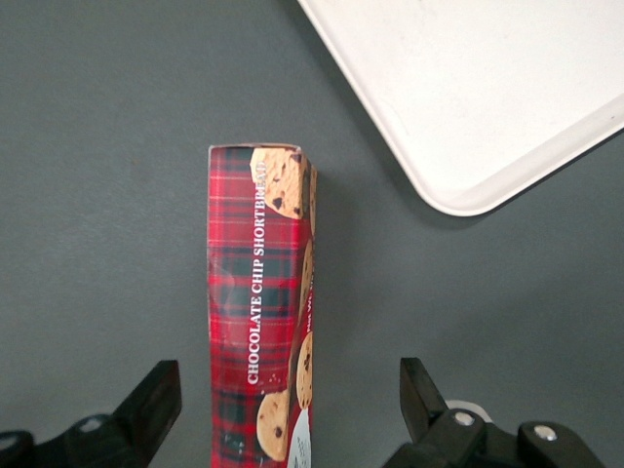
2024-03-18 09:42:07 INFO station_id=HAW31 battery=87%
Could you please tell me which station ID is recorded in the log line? The station ID recorded is HAW31.
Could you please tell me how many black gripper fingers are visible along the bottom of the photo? There are two black gripper fingers visible.
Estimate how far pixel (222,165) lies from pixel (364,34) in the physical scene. 5.8 inches.
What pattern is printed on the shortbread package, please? A red and dark plaid pattern
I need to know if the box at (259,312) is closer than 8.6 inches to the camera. Yep.
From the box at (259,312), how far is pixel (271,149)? 2.7 inches.
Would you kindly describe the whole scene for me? A red plaid box of chocolate chip shortbread, with cookies pictured on it, lies on a plain grey surface. Part of a white tray with a rounded corner is at the upper right. Black gripper parts reach in from the bottom left and bottom right.
